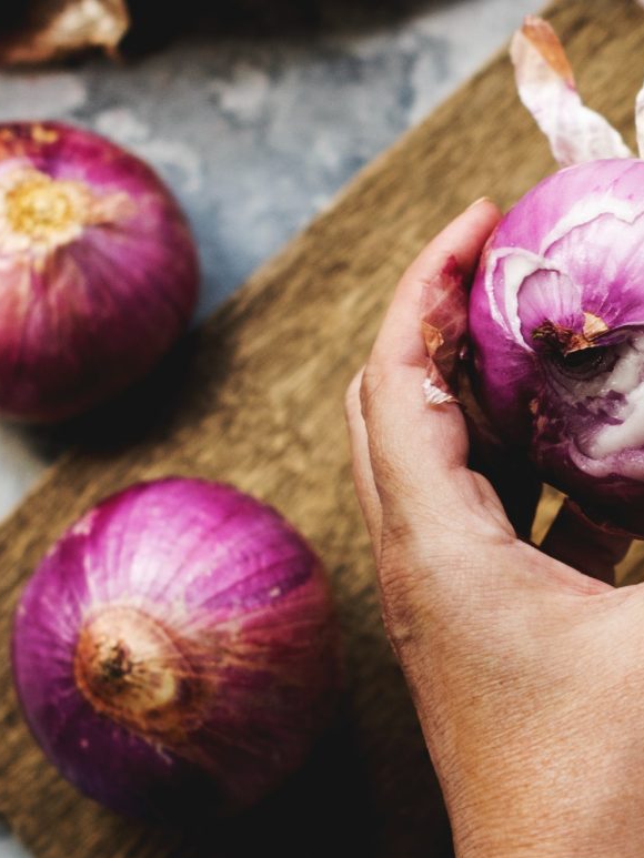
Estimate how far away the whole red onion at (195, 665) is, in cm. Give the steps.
Endpoints: (175, 477), (175, 810)
Actual size ≈ 7.8 cm
Size in pixels = 810 - 477 = 333 px
Focal length ≈ 1990 px
Distance from the camera = focal length · actual size / size in pixels = 1990 · 7.8 / 333 = 46.6 cm
